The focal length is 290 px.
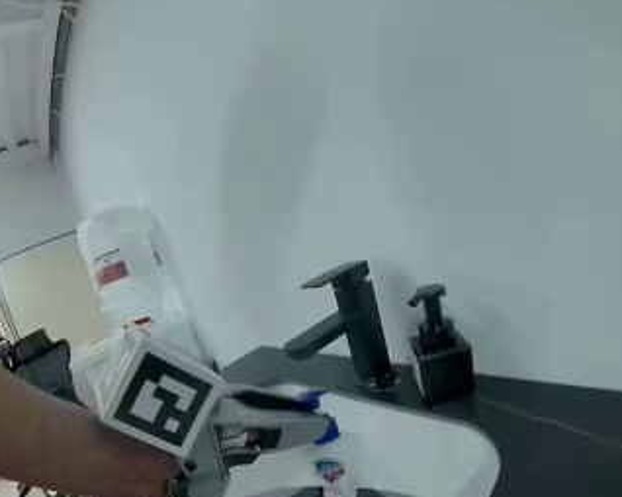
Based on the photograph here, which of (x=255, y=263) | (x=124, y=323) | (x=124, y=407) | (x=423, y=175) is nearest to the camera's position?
(x=124, y=407)

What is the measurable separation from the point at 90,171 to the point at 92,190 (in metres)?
0.142

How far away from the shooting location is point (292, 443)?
8.83 inches

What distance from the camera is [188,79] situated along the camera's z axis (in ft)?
2.210

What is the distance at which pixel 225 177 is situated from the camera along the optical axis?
2.148 ft

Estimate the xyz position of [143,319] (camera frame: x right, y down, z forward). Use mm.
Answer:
(-596, 222, 967)

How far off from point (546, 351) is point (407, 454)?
222 mm

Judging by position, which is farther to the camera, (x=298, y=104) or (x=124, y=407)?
(x=298, y=104)

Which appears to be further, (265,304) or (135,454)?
(265,304)

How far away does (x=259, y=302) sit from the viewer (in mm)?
681

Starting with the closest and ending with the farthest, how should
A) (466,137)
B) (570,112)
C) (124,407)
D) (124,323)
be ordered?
(124,407), (570,112), (466,137), (124,323)

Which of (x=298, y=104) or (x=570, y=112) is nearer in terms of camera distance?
(x=570, y=112)

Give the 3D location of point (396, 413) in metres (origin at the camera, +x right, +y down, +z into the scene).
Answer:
(0.109, 0.207, 0.325)

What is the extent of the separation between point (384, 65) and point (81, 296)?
9.960 ft

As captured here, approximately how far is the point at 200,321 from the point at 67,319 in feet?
7.422

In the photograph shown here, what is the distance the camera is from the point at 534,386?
273 millimetres

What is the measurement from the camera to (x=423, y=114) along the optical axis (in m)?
0.349

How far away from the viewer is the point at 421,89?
343 mm

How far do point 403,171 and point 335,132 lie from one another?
0.403 ft

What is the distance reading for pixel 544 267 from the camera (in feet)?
0.907

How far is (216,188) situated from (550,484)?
0.760m

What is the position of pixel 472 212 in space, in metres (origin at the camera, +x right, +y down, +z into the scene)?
(0.187, -0.051, 0.329)

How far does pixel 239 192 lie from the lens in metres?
0.634
